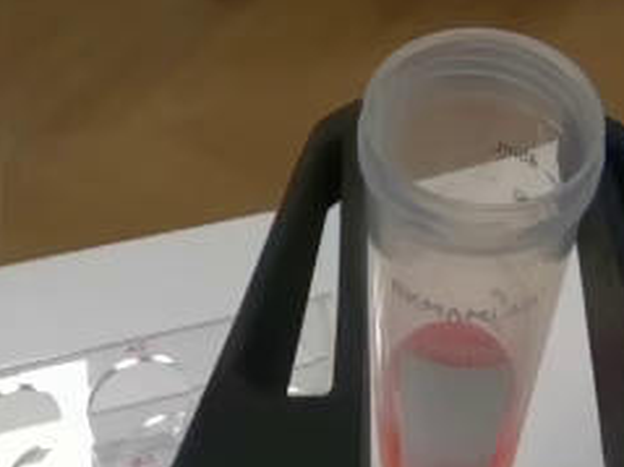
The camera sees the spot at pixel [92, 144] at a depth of 5 feet.
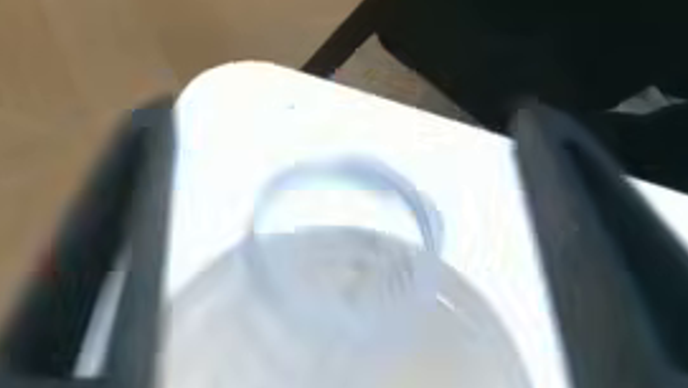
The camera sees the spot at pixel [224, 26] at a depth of 5 feet.
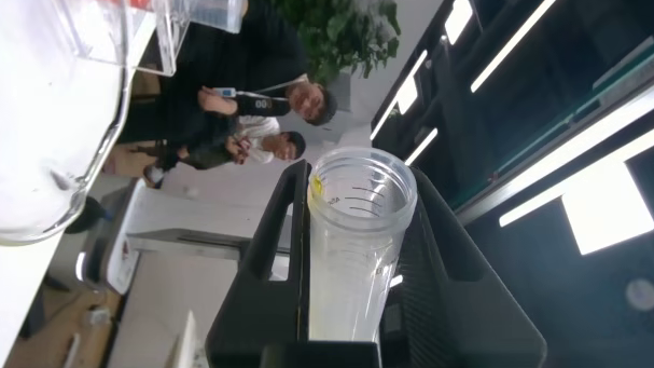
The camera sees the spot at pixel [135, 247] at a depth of 6 feet.
